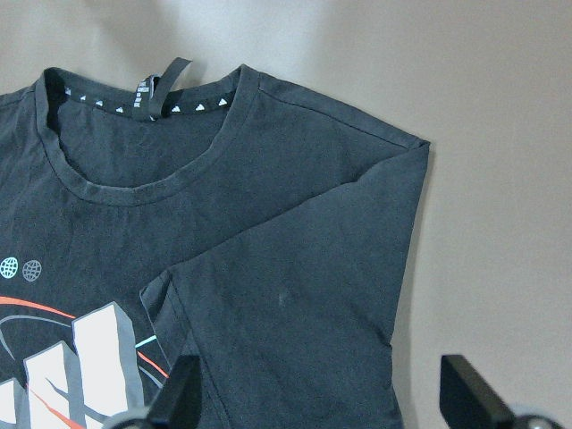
1. Can you see whether the folded shoulder at (357, 223) or the spot at (148, 70) is farther from the camera?
spot at (148, 70)
2. Is the spot at (298, 410) nearer the camera than the spot at (291, 89), or is it the reverse?
spot at (298, 410)
3. Estimate the camera's range to the spot at (268, 188). (in m)
0.314
4. From this vantage point, how far off is the spot at (172, 59), in m?
0.371
5. need distance the folded shoulder at (357, 223) to the spot at (148, 70)
(in m)
0.238
6. If you measured from the camera, would the spot at (9, 62) or the spot at (145, 397) be closer?
spot at (145, 397)
